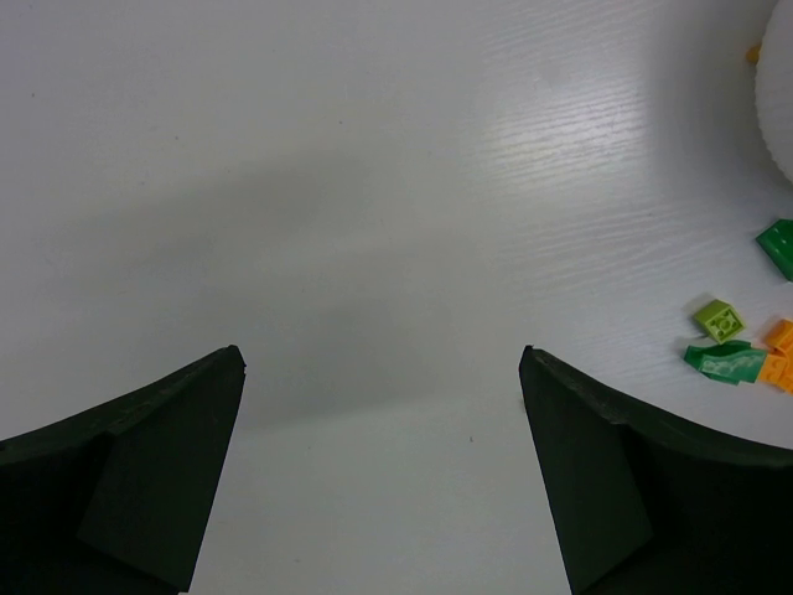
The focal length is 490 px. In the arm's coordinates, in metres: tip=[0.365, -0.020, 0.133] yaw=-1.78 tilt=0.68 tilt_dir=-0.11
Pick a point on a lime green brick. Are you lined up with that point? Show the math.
Lime green brick: pixel (720, 319)
Going straight down, the gripper lands at: (405, 289)
Error right in the image ≈ 0.167 m
Error up in the image ≈ -0.014 m
Image right, in the arm's axes = (cos(yaw), sin(yaw)) = (cos(-1.78), sin(-1.78)) = (-0.208, -0.978)
Image up, in the arm's axes = (-sin(yaw), cos(yaw)) = (0.978, -0.208)
Move = error right × image right + error up × image up = 0.167 × (-0.208, -0.978) + (-0.014) × (0.978, -0.208) = (-0.048, -0.160) m
Goal = tip + move = (0.365, -0.020) + (-0.048, -0.160) = (0.317, -0.180) m
Distance to move = √((-0.048)² + (-0.160)²) = 0.167 m
Lined up (within 0.02 m)? 0.167 ≥ 0.02, so no
